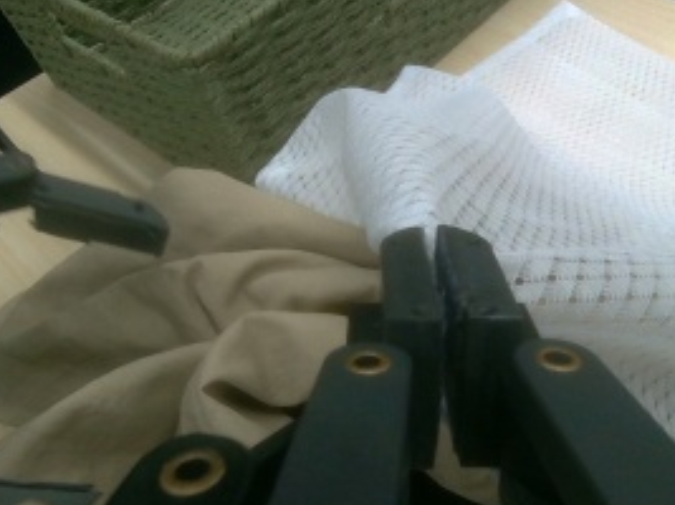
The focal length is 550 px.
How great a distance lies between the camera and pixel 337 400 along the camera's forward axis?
0.206ft

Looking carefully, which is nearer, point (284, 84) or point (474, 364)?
point (474, 364)

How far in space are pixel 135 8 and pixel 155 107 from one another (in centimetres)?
20.6

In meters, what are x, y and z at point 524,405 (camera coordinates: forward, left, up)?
(0.064, -0.022, -0.018)

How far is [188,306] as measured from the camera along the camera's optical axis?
19.4 cm

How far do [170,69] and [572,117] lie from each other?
250 mm

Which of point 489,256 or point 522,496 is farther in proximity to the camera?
point 489,256

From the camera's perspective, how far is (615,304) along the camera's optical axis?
0.13 metres

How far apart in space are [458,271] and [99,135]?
392 millimetres

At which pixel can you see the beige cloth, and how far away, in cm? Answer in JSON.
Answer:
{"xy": [158, 311], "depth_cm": 20.0}

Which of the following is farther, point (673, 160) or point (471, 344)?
point (673, 160)

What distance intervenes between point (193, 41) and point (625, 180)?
357mm

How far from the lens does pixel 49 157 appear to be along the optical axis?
16.11 inches

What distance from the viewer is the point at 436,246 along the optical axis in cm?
10.2

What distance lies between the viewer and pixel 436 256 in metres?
0.10

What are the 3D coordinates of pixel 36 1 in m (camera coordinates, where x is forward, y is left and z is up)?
(0.350, 0.187, 0.157)

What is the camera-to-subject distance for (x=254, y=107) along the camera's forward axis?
0.31 metres

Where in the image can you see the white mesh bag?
(656, 185)

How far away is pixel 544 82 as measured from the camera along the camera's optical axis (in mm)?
373
